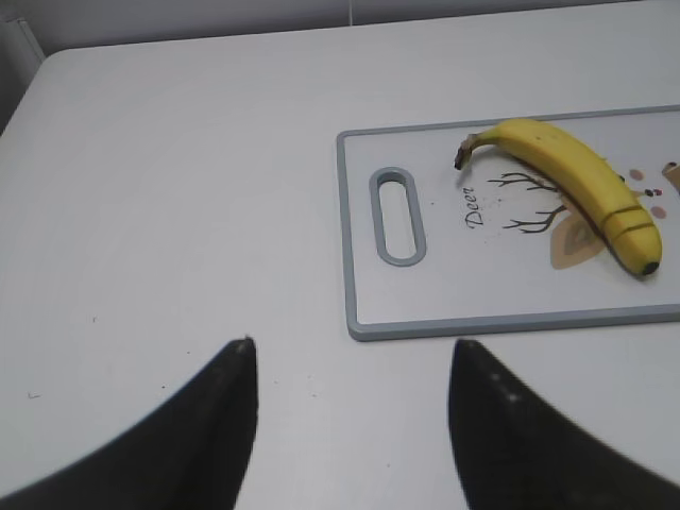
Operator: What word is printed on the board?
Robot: Deer
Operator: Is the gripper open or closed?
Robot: Open
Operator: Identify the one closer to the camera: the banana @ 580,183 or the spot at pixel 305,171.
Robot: The banana @ 580,183.
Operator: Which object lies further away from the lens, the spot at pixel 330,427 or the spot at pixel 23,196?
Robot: The spot at pixel 23,196.
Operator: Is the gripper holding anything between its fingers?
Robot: No
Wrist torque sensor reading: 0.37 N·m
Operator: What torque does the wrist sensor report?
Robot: The wrist sensor reports a torque of 0.37 N·m.
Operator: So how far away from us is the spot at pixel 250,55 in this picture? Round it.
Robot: 63 cm.
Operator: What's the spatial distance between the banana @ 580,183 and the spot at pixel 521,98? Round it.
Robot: 16 cm.
